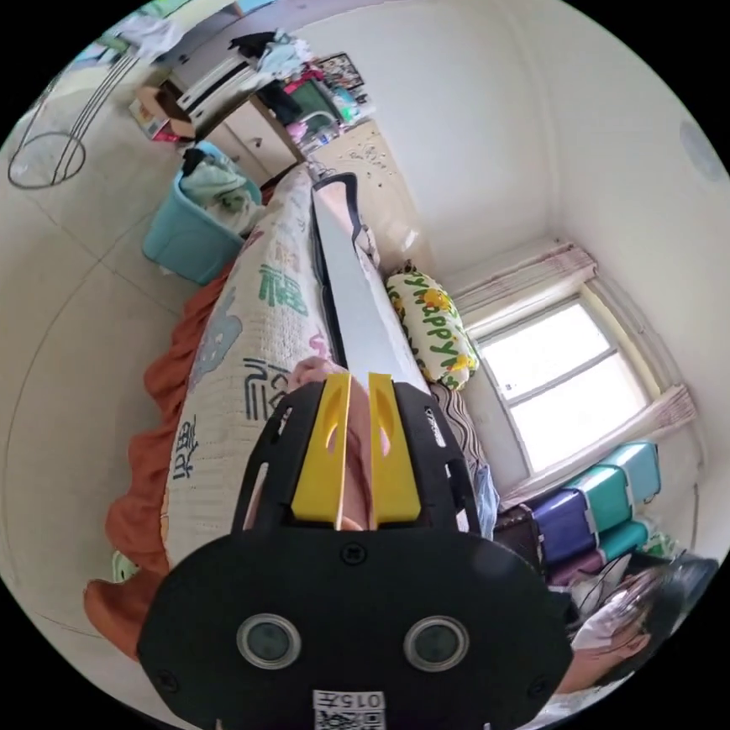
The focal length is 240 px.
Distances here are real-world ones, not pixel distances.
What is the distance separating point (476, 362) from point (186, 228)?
7.330 feet

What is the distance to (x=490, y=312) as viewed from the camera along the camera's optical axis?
236.5cm

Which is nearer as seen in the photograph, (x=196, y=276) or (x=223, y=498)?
(x=223, y=498)

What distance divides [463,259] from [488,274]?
1.255 ft

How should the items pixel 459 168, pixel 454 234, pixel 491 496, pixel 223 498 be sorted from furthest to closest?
pixel 454 234 → pixel 459 168 → pixel 491 496 → pixel 223 498

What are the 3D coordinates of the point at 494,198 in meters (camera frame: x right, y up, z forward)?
(1.495, 1.917, 2.078)

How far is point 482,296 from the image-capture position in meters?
2.484

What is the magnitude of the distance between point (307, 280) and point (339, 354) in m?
0.193

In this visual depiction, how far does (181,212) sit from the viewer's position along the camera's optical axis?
19.47 inches

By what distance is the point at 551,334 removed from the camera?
7.400 feet

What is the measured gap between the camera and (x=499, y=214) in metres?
2.241

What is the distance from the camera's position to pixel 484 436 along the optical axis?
2.001 metres

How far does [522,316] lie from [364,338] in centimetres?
269.8

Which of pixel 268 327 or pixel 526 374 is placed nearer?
pixel 268 327

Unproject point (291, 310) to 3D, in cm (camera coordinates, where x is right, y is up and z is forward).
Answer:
(-12.3, 9.2, 37.9)

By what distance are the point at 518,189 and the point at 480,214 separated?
0.618m

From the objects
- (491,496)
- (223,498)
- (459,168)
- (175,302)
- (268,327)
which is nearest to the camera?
(223,498)

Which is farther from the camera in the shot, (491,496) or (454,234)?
(454,234)

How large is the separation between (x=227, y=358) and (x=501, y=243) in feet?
11.239

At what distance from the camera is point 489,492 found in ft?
3.462

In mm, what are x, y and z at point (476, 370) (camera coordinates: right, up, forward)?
(1165, -49, 2301)

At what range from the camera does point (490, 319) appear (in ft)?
7.867

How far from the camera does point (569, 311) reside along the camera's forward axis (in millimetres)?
2226
